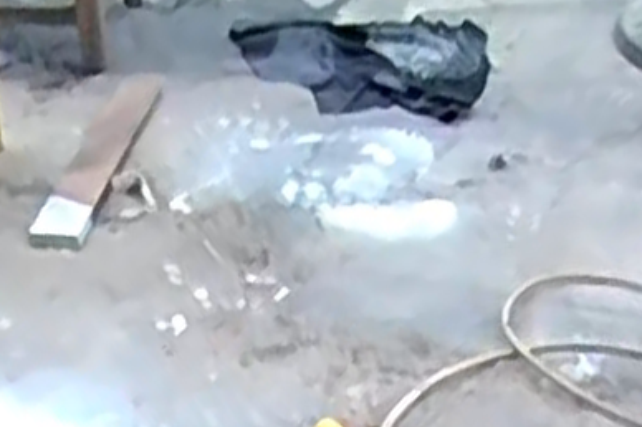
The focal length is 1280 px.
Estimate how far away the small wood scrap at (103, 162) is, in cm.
144.7
